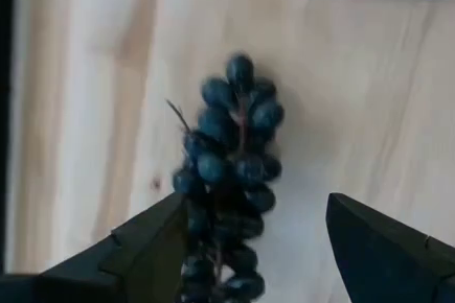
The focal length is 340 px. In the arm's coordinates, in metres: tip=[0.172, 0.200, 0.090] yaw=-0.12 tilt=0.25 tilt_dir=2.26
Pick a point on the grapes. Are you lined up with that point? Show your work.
Grapes: pixel (226, 185)
Going straight down, the gripper lands at: (281, 152)
Offset right in the picture ~ -0.028 m
Offset up in the picture ~ -0.012 m
Picture right, in the arm's axes = (cos(yaw), sin(yaw)) = (cos(-0.12), sin(-0.12)) = (0.993, -0.120)
Picture up, in the arm's axes = (-sin(yaw), cos(yaw)) = (0.120, 0.993)
Move = offset right * picture right + offset up * picture up = -0.028 * (0.993, -0.120) + (-0.012) * (0.120, 0.993) = (-0.029, -0.009) m
New position = tip + move = (0.172, 0.200) + (-0.029, -0.009) = (0.143, 0.191) m
Distance to move = sqrt((-0.029)**2 + (-0.009)**2) = 0.030 m
Lined up (within 0.02 m)? 0.030 >= 0.02, so no
